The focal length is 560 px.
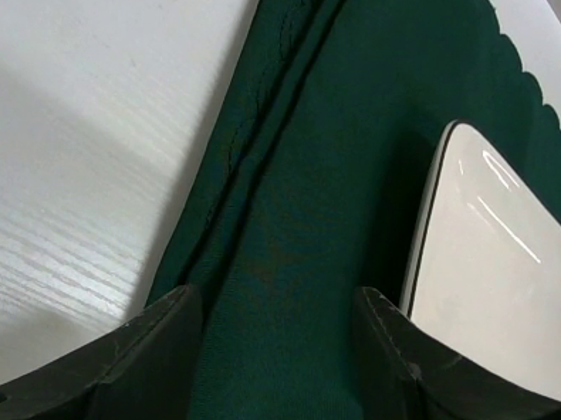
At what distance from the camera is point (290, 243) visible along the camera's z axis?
229 millimetres

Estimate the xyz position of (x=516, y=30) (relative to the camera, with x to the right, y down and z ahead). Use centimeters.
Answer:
(19.1, -14.6, 44.8)

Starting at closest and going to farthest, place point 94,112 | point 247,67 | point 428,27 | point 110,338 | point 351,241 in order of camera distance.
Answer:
point 110,338 < point 94,112 < point 247,67 < point 351,241 < point 428,27

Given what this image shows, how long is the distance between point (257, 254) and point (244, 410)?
0.190ft

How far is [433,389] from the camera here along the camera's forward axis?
0.08 metres

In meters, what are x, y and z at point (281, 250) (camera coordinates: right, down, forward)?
(0.001, 0.017, 0.225)

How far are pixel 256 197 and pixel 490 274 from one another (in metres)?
0.17

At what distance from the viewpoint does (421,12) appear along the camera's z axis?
327 mm

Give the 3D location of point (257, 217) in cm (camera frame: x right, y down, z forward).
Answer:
(-0.9, 0.3, 21.7)

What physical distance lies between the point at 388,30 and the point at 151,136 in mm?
158

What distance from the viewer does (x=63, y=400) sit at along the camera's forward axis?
0.243 ft

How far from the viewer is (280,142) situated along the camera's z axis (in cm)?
23.4

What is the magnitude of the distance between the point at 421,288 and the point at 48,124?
0.17 meters

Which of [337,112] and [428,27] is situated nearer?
[337,112]

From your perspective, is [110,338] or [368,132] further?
[368,132]

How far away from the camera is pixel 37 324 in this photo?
16.8cm

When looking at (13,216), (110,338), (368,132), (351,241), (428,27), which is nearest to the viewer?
(110,338)

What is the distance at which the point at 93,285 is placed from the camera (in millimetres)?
181

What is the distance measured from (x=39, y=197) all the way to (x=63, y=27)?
0.06 metres

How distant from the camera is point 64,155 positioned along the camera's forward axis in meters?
0.18

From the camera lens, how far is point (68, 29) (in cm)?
19.4

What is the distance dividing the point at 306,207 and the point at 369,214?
0.150ft

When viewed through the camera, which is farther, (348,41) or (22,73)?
(348,41)
